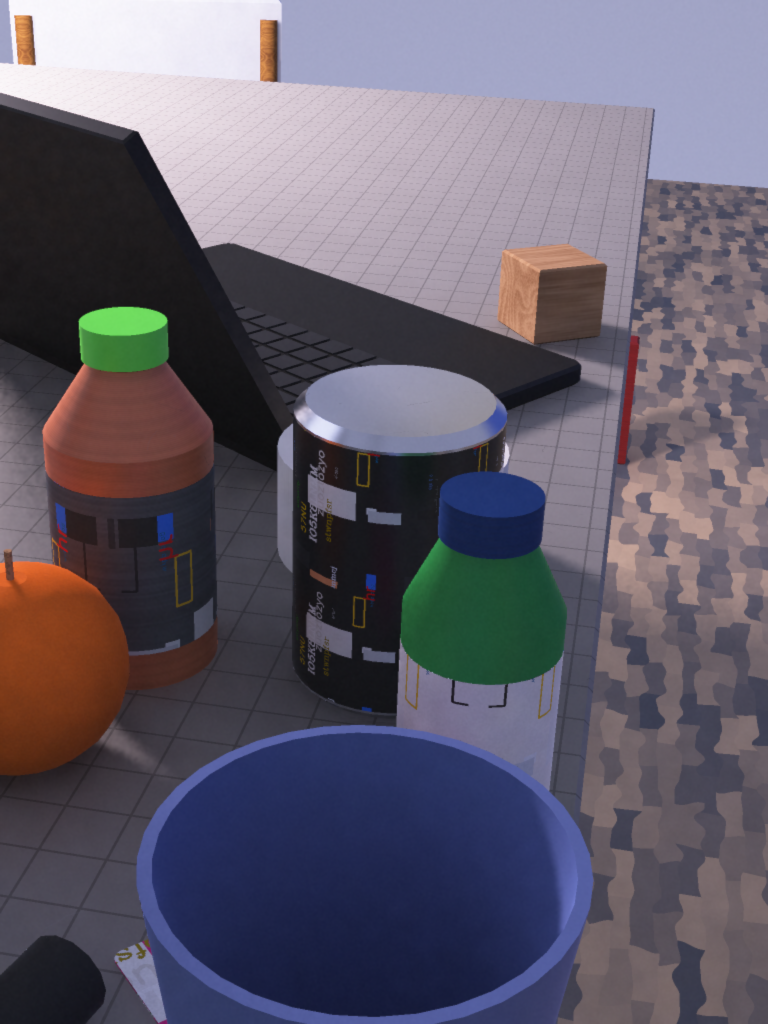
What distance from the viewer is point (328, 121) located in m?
1.45

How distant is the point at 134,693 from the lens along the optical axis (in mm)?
524

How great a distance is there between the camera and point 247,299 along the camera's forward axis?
2.940 feet

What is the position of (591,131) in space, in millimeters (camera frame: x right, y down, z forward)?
(209, -383, 1448)

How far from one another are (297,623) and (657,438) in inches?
96.91

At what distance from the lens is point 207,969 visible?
0.26 meters

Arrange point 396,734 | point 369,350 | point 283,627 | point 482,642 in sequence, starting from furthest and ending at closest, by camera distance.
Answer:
1. point 369,350
2. point 283,627
3. point 482,642
4. point 396,734

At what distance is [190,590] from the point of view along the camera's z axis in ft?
1.70

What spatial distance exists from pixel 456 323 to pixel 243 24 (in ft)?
5.16

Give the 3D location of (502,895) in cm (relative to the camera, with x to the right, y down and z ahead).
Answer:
(2.6, 8.5, 31.9)

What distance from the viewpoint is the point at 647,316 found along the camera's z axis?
359.5cm

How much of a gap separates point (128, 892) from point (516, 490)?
16.7 cm

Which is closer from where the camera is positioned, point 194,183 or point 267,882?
point 267,882

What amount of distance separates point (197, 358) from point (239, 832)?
1.222 ft

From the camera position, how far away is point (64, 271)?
0.69 metres

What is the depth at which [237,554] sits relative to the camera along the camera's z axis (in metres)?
0.62

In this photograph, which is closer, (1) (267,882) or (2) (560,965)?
(2) (560,965)

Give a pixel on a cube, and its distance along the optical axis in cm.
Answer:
[551, 293], 86.2 cm
